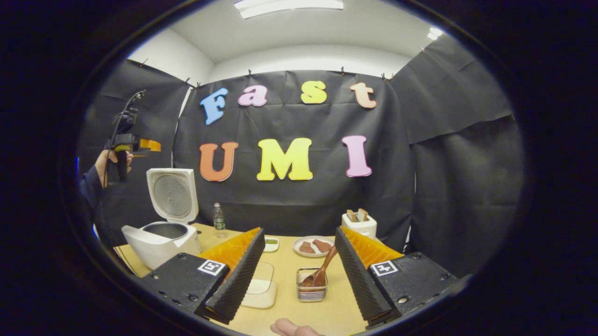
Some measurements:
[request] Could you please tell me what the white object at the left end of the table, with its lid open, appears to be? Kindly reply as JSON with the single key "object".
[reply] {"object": "rice cooker"}
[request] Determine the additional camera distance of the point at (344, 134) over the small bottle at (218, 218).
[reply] about 29.6 centimeters
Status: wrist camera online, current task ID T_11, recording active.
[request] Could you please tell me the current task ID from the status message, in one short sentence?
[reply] The current task ID is T_11.
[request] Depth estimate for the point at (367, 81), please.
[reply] about 102.1 centimeters
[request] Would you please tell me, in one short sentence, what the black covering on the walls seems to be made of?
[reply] It seems to be made of fabric.
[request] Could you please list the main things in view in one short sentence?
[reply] In view are a table, an open rice cooker, a bottle, a plate of food, a toaster, some containers, colourful letters on a black backdrop and two gripper jaws.
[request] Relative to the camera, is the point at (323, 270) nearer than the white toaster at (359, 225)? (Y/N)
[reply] Y
